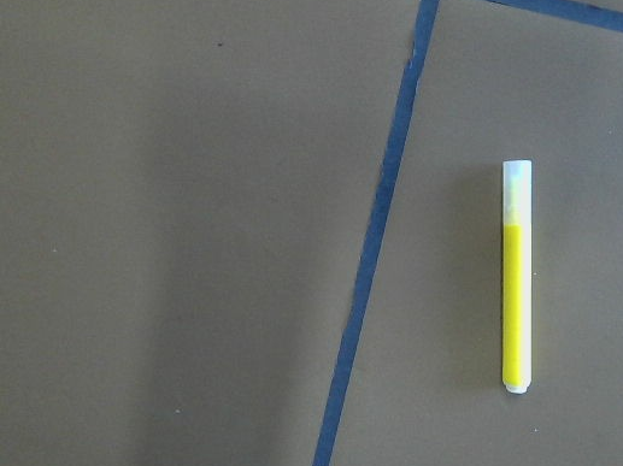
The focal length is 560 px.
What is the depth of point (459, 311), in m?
0.328
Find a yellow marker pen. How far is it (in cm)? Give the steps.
Pixel: (518, 180)
Endpoints: (516, 160), (516, 393)
Size in pixels = 393 - 160 = 233 px
Actual size: about 13.4 cm
Distance from the camera = focal length * actual size / size in pixels = 560 * 13.4 / 233 = 32.2 cm
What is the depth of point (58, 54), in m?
0.319
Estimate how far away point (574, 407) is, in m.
0.333
